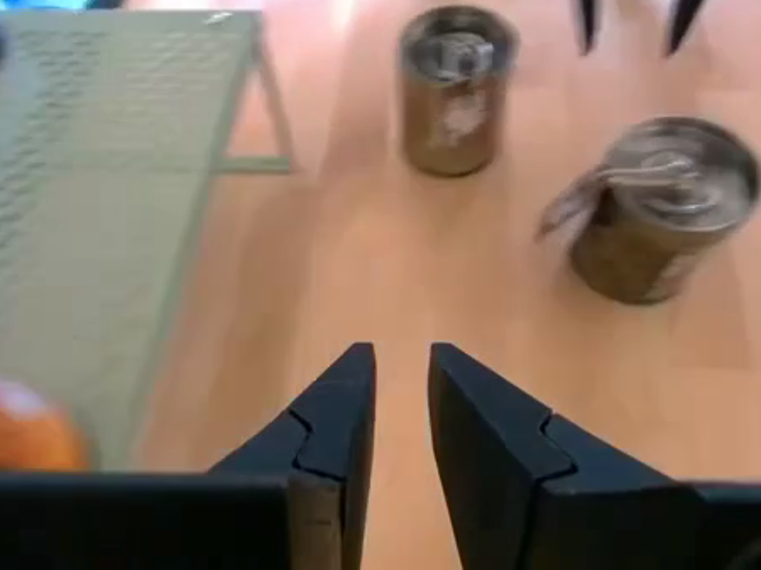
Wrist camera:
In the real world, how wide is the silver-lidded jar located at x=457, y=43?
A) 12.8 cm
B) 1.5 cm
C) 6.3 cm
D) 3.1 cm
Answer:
C
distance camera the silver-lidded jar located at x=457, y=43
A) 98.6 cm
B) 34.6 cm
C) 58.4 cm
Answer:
B
